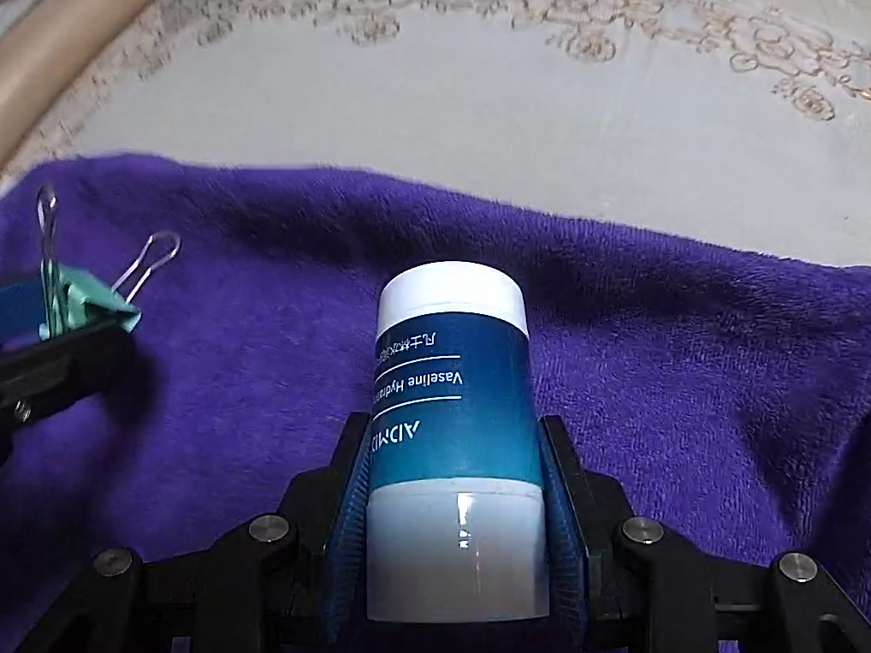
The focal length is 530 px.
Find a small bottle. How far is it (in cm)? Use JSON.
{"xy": [456, 501], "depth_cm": 8.8}
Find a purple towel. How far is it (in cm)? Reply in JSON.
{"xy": [737, 389], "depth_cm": 12.8}
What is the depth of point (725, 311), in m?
0.12
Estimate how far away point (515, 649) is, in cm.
10.7
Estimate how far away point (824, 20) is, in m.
0.93
